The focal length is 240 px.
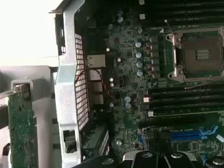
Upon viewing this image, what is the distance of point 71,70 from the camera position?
217mm

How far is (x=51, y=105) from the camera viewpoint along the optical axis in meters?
0.388

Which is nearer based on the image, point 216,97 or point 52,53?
point 216,97

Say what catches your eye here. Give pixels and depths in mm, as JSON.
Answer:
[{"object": "gpu", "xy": [22, 132], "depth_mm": 334}, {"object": "open processor socket", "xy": [202, 55], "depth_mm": 334}, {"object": "motherboard", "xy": [131, 72], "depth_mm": 349}]

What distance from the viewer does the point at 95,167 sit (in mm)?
102

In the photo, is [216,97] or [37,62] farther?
[37,62]

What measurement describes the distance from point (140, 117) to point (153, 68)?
7.4cm

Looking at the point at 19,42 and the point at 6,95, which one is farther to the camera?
the point at 19,42

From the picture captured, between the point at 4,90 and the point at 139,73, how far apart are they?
0.209m

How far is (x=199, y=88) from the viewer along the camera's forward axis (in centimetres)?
33.9

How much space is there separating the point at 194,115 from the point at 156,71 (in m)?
0.086

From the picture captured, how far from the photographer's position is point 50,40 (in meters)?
0.379

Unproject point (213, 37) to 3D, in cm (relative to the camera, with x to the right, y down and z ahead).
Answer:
(14.6, -6.7, 33.0)

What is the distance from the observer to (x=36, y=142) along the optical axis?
0.375 m

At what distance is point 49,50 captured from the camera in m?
0.381

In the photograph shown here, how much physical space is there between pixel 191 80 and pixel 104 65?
12.6 cm

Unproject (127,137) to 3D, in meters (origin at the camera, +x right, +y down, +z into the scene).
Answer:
(0.023, 0.077, 0.360)

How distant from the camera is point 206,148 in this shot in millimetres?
348
